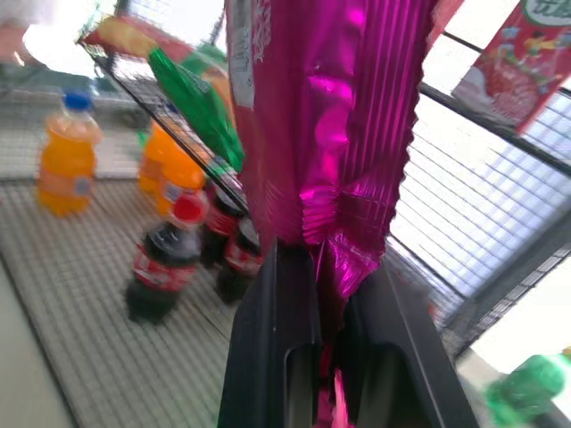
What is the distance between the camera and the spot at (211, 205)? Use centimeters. 43.9 cm.
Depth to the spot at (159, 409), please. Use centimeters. 32.2 cm.
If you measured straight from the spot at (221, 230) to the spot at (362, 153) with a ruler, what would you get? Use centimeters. 39.1 cm.
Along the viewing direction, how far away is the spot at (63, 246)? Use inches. 16.7 in.
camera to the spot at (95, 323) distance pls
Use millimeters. 363 mm.
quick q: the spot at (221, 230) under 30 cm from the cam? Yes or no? No.
